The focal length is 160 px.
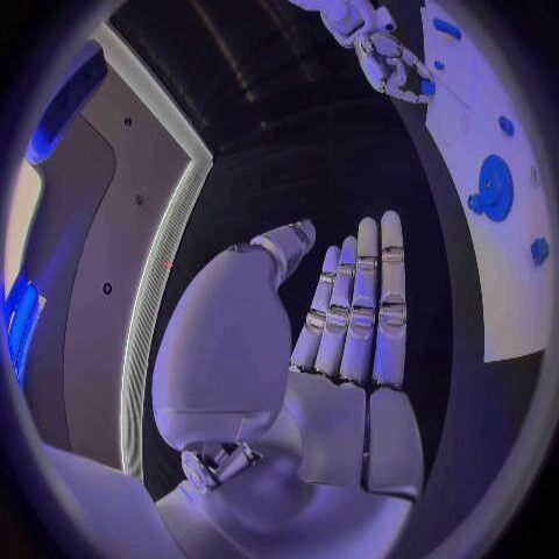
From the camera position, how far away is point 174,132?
0.84 meters

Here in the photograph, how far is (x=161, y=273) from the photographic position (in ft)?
2.81

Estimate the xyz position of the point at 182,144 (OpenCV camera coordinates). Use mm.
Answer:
(-804, -864, 945)

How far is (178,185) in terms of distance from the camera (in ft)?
3.27

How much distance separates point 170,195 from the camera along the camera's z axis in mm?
947

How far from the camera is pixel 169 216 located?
3.039 feet

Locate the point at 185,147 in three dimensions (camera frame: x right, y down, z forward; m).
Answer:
(-0.782, -0.856, 0.971)

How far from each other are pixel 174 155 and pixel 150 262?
0.69 metres

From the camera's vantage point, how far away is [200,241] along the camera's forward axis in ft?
2.82

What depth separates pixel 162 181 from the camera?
2.840 feet

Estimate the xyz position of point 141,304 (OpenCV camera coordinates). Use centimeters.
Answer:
(-88.1, 13.0, 74.9)

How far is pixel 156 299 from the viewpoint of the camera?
816 mm

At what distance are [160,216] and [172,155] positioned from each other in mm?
404

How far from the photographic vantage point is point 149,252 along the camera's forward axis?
835 millimetres
